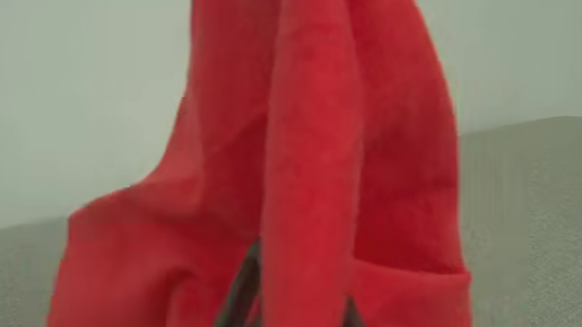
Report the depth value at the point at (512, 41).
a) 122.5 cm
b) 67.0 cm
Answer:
b)
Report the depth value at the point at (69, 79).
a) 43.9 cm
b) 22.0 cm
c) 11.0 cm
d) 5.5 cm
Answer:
a)
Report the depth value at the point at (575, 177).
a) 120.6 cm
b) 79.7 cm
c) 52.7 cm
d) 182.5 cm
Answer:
c)
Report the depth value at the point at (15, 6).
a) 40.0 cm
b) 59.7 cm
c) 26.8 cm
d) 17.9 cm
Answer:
a)
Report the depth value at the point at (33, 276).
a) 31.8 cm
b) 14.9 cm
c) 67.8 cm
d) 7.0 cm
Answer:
a)
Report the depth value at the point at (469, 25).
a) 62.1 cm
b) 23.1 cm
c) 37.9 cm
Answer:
a)
